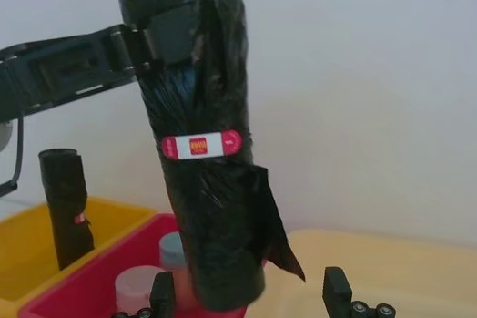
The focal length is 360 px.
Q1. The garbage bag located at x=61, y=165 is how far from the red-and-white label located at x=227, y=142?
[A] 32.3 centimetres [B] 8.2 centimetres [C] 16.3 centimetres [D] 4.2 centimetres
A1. [A]

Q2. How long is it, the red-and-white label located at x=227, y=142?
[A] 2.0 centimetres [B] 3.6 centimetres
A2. [B]

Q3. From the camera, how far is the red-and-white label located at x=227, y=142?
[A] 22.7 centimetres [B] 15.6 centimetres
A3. [B]

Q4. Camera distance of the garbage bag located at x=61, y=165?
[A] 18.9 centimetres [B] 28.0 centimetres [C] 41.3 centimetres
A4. [C]

